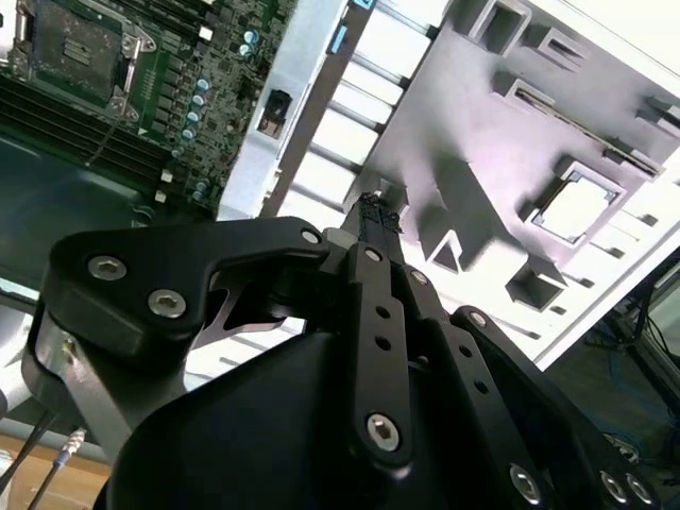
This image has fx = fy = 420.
Which is nearer in depth, pixel (624, 489) or pixel (159, 107)? That's pixel (624, 489).
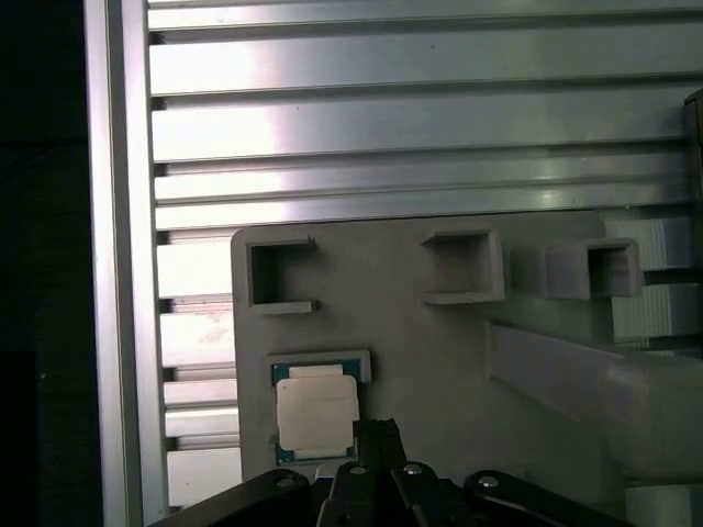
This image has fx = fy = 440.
Which is nearer in depth, pixel (525, 333) or pixel (570, 360)? That's pixel (570, 360).
